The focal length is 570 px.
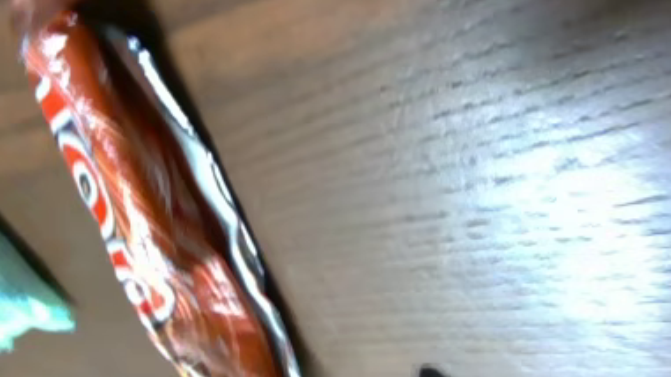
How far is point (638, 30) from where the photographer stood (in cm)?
10.6

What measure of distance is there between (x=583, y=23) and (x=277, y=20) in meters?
0.06

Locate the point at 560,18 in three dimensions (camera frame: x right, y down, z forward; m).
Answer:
(0.040, -0.030, 0.109)

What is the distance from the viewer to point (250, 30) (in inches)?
5.27

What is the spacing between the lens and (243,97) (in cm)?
14.6

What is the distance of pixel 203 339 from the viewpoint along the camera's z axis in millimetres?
171

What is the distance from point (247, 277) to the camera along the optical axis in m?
0.17

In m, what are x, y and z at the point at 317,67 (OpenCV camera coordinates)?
(-0.005, -0.027, 0.133)

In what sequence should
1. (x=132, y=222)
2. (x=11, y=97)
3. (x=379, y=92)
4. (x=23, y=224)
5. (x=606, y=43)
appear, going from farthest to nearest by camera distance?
(x=23, y=224) > (x=11, y=97) > (x=132, y=222) > (x=379, y=92) > (x=606, y=43)

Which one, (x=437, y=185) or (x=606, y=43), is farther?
(x=437, y=185)

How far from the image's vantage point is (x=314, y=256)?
168 millimetres

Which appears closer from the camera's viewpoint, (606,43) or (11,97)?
(606,43)

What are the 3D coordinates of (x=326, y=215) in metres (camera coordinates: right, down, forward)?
(-0.003, 0.008, 0.157)

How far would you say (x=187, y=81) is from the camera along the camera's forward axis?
0.15 meters

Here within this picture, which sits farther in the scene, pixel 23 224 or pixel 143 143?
pixel 23 224

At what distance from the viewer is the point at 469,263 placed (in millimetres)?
147

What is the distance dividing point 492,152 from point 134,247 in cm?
9.7

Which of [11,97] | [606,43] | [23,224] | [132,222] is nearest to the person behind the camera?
[606,43]

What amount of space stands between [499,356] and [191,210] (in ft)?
0.31

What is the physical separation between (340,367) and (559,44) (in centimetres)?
12.5

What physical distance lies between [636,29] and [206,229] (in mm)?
112

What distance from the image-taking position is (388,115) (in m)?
0.13

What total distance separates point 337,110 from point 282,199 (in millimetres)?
35
